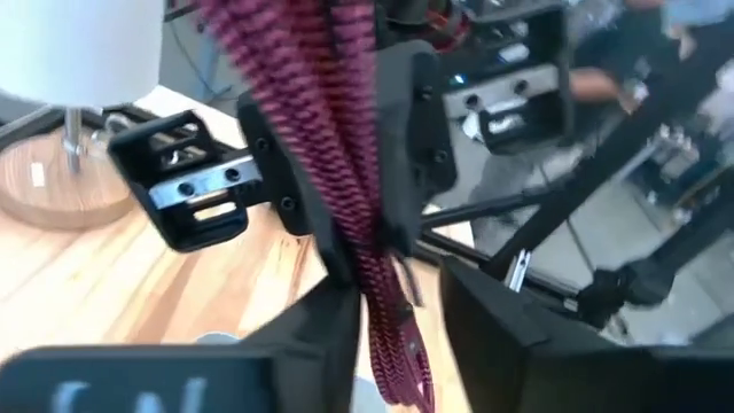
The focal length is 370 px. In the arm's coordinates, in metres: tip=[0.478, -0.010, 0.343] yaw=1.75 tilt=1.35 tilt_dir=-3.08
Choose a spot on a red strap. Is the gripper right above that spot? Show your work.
Red strap: at (296, 41)
Where the gripper would land: below the picture
Error right in the picture ≈ -0.048 m
Error up in the picture ≈ -0.008 m, after correcting for the viewing angle (in raw pixels, the point is above the landing spot)
Picture right, in the arm's axes = (cos(yaw), sin(yaw)) = (cos(1.75), sin(1.75)) = (-0.178, 0.984)
Picture up, in the arm's axes = (-sin(yaw), cos(yaw)) = (-0.984, -0.178)
Move = error right · picture right + error up · picture up = -0.048 · (-0.178, 0.984) + (-0.008) · (-0.984, -0.178) = (0.016, -0.046) m
Target = tip + move = (0.478, -0.010) + (0.016, -0.046) = (0.494, -0.056) m
Length of the move = √(0.016² + (-0.046)²) = 0.049 m
Lined up (within 0.02 m)? 0.049 ≥ 0.02, so no
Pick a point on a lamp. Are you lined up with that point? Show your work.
Lamp: at (80, 45)
Where the gripper would land: below the picture
Error right in the picture ≈ -0.235 m
Error up in the picture ≈ 0.253 m
Picture right, in the arm's axes = (cos(yaw), sin(yaw)) = (cos(1.75), sin(1.75)) = (-0.178, 0.984)
Picture up, in the arm's axes = (-sin(yaw), cos(yaw)) = (-0.984, -0.178)
Move = error right · picture right + error up · picture up = -0.235 · (-0.178, 0.984) + 0.253 · (-0.984, -0.178) = (-0.207, -0.276) m
Target = tip + move = (0.478, -0.010) + (-0.207, -0.276) = (0.271, -0.286) m
Length of the move = √((-0.207)² + (-0.276)²) = 0.345 m
Lined up (within 0.02 m)? 0.345 ≥ 0.02, so no
